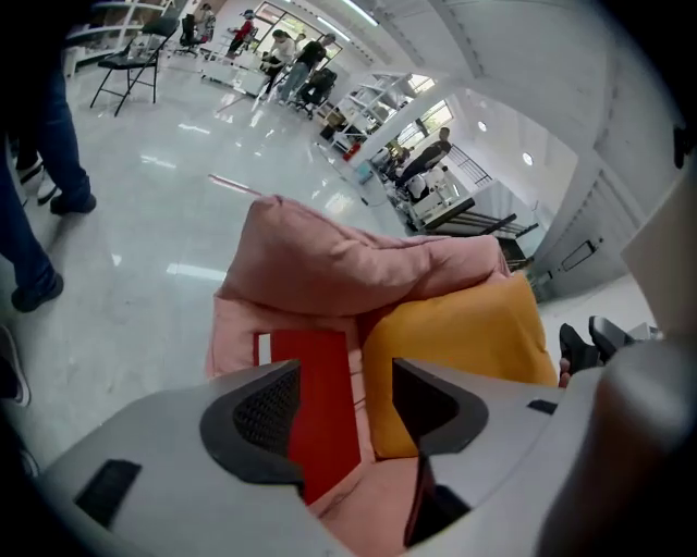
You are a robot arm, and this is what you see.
1. What distance separates the book from the camera? Spell it out. (Use 'None' if it's out of view.)
two hundred thirty-six millimetres
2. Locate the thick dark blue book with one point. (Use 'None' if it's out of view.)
None
